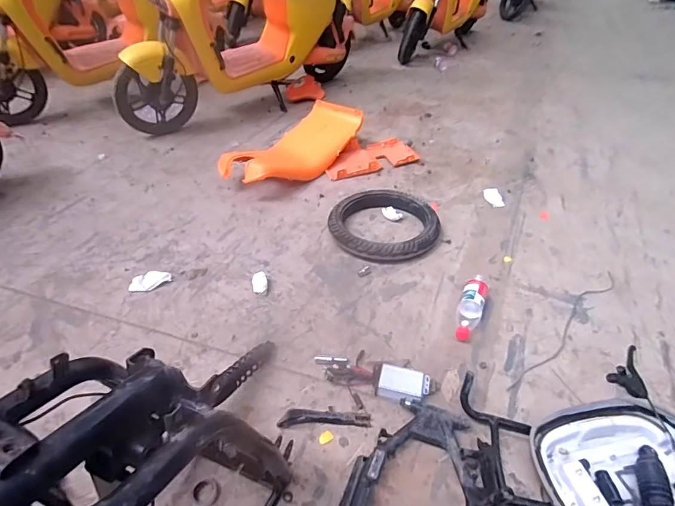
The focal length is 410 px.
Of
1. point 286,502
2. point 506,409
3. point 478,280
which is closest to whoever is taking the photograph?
point 286,502

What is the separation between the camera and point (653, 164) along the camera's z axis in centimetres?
182.9

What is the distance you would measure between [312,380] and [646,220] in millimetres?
1356

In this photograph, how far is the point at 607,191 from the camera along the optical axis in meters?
1.67

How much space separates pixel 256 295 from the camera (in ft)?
3.93

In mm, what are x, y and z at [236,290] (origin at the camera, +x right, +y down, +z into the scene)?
(-297, 110, 1222)

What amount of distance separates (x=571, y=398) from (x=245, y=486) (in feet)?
2.47

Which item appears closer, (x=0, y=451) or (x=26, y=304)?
(x=0, y=451)

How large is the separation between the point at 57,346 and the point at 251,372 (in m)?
0.57

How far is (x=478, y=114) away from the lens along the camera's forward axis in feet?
7.32

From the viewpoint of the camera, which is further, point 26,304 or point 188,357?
point 26,304

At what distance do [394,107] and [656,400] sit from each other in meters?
1.82

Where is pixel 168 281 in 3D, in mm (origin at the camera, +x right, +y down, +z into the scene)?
(-519, 89, 1269)

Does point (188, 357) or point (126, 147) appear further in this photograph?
point (126, 147)

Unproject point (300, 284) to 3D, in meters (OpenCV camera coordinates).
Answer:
(-0.112, 0.096, 1.244)

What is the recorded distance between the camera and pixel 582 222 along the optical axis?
4.964ft

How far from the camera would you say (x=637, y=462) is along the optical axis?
2.613ft

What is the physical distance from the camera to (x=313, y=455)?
33.63 inches

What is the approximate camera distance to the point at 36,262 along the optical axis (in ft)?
4.56

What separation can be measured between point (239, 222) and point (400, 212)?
58.7 centimetres

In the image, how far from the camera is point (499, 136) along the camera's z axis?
2.01 meters

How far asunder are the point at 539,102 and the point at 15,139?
2.85 m

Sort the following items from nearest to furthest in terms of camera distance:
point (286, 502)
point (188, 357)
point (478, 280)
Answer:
point (286, 502) → point (188, 357) → point (478, 280)
